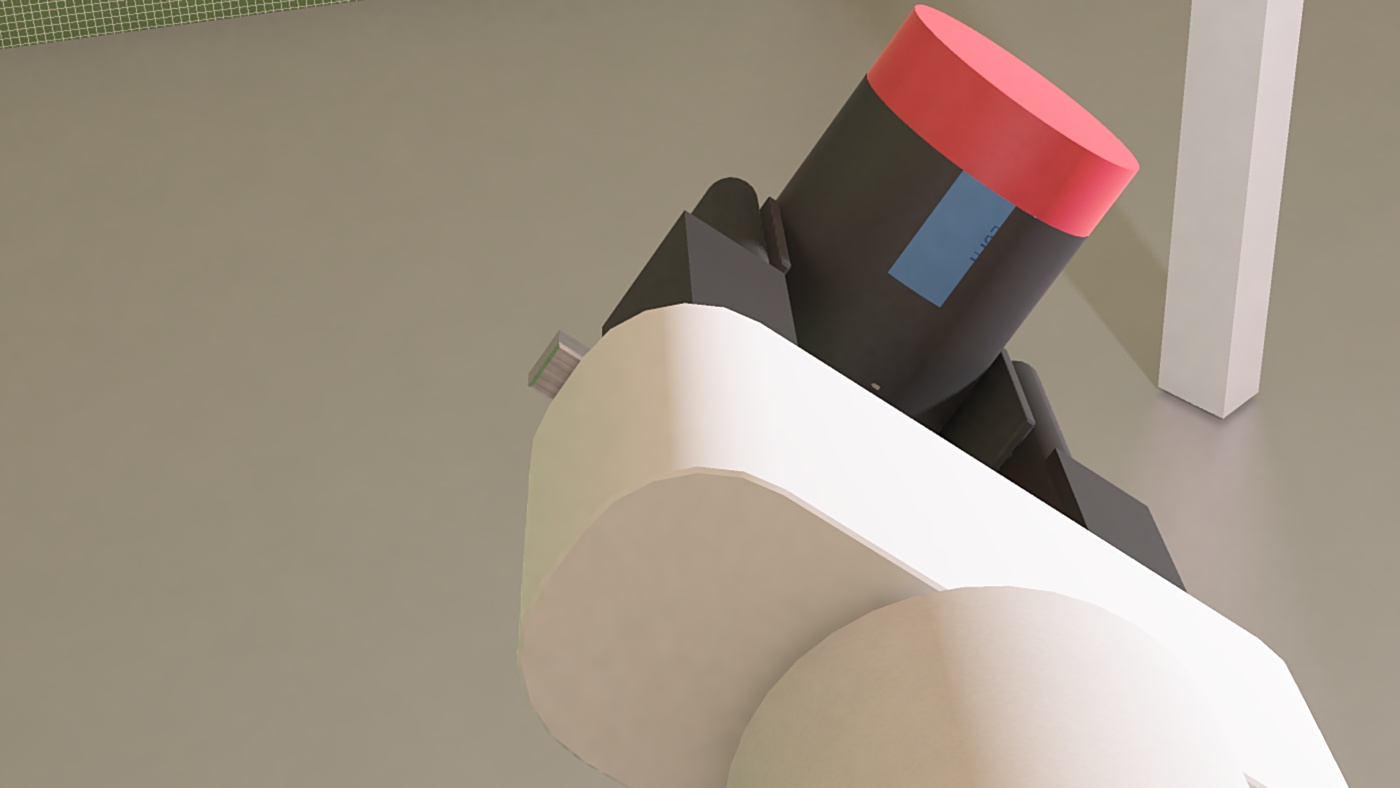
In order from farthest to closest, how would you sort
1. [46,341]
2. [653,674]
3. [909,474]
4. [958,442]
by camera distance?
1. [46,341]
2. [958,442]
3. [909,474]
4. [653,674]

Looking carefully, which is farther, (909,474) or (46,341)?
(46,341)

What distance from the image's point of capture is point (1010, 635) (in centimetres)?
31.4

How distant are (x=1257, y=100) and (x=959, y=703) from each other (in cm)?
168.0

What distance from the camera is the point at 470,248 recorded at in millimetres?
2320

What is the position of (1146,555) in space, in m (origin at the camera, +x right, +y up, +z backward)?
(0.073, -0.026, -0.442)

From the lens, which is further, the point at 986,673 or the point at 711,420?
the point at 711,420

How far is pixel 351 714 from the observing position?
1.859 m

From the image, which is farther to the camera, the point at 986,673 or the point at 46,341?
the point at 46,341

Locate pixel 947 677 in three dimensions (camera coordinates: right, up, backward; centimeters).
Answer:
(2.8, -3.2, -30.6)

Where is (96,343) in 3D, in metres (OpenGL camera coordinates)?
(-0.494, 0.041, -2.223)

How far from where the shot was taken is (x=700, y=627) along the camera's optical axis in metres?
0.331

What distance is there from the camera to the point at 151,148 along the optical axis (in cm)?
246.8

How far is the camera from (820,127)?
8.078 ft

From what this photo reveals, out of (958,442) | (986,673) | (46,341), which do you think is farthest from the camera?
(46,341)

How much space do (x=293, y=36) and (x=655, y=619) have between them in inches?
92.90

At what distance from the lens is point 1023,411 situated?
0.479 metres

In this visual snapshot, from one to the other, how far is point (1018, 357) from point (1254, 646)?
1.784m

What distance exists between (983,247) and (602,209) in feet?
6.216

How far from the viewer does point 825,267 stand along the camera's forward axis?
0.484 meters

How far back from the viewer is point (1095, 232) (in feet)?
7.581

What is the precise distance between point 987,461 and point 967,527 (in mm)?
125
